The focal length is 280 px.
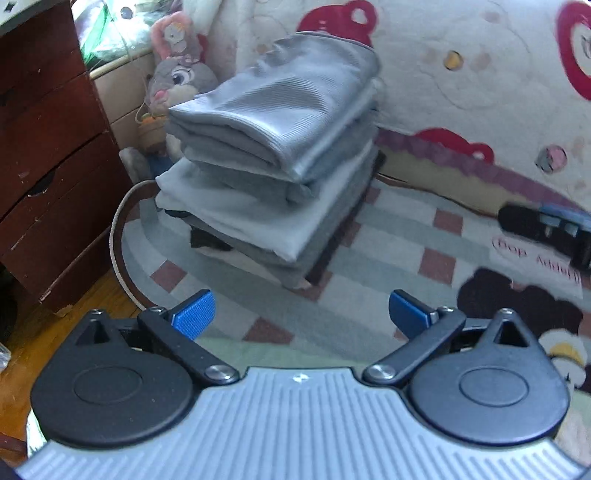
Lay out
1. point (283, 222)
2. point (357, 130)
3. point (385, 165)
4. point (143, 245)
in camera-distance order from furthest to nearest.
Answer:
point (385, 165)
point (143, 245)
point (357, 130)
point (283, 222)

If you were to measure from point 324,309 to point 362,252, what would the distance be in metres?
0.136

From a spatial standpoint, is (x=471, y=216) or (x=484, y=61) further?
(x=471, y=216)

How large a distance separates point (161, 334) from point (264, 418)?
1.83 inches

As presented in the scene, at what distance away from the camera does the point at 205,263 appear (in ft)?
1.662

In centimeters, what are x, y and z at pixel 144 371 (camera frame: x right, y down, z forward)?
(-3.8, 3.5, 5.5)

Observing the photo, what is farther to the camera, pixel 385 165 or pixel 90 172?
pixel 385 165

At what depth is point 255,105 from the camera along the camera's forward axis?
0.269 meters

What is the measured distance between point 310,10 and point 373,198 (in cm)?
45.6

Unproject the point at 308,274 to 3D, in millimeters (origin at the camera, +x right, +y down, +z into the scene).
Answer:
(16, 60, 385)

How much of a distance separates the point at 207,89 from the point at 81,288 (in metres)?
0.583

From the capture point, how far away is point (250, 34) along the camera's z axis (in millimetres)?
547

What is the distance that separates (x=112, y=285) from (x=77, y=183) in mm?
231

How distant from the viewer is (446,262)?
18.17 inches

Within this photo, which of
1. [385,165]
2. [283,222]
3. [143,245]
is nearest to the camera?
[283,222]

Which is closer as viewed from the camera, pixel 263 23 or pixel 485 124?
pixel 485 124

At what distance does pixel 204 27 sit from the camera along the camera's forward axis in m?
0.582

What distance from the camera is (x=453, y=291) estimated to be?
419 millimetres

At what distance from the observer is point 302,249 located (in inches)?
11.67

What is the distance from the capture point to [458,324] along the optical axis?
0.080m

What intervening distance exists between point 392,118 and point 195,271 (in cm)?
51.0

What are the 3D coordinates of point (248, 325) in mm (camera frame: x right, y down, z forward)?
(-79, 149, 418)

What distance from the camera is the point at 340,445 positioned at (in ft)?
0.128
